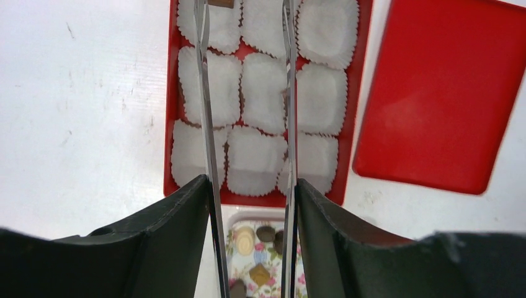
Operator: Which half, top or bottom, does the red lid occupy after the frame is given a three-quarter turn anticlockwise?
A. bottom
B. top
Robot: A.
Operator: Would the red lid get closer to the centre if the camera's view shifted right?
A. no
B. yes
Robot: B.
